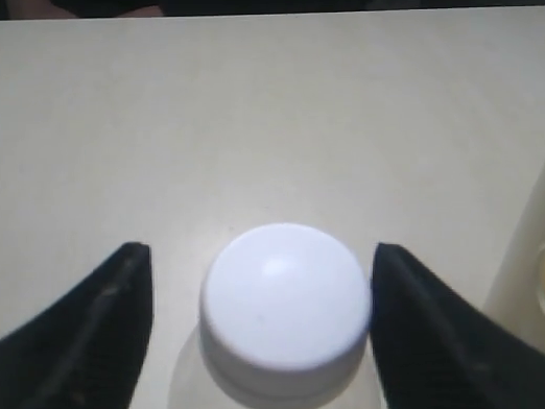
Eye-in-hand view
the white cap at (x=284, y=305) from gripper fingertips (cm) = 0.9
